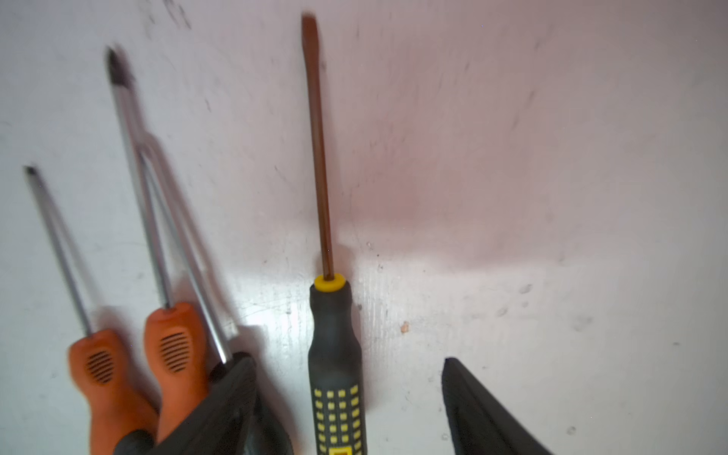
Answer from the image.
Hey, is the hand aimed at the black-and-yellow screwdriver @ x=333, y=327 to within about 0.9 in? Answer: yes
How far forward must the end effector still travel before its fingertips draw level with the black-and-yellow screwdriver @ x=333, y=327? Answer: around 0.6 in
